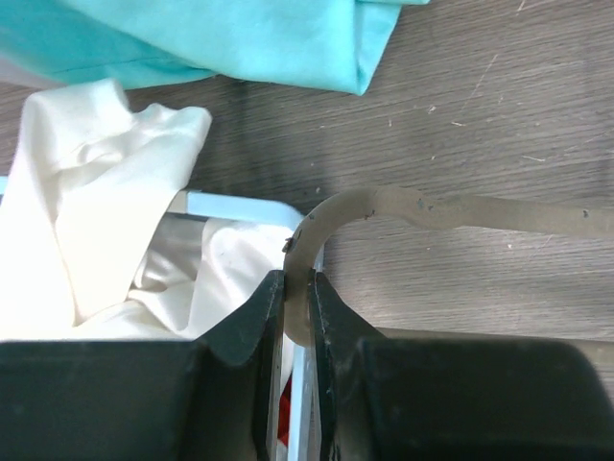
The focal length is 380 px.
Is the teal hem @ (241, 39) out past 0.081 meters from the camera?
yep

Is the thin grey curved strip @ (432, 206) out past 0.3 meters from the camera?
nope

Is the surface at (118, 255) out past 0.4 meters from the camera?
nope

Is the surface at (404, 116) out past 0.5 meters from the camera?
nope

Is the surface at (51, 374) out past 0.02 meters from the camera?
yep

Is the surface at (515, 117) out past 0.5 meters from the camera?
nope

